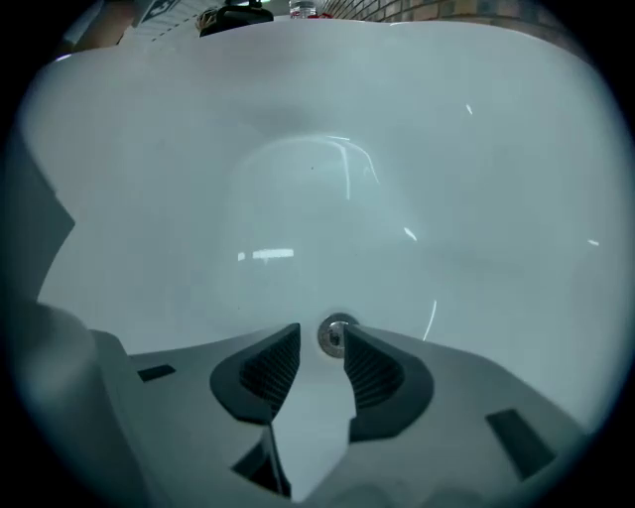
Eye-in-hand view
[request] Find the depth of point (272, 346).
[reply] Depth: 0.074 meters.
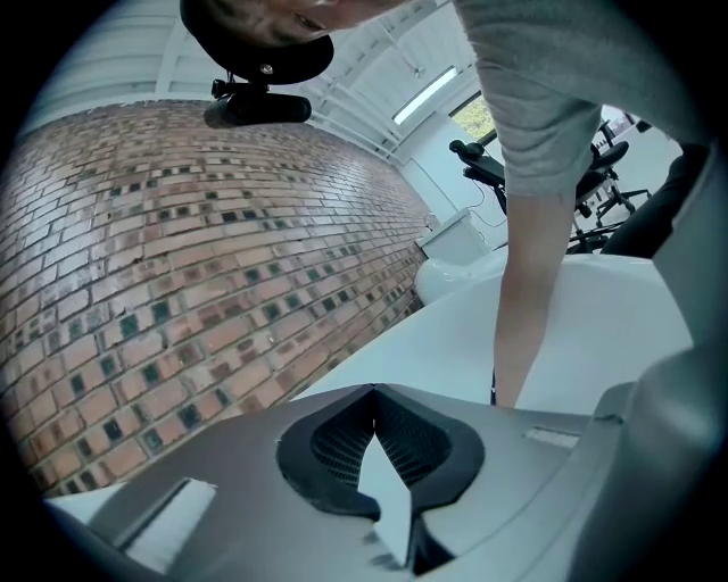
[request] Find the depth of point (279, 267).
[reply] Depth: 0.511 meters.
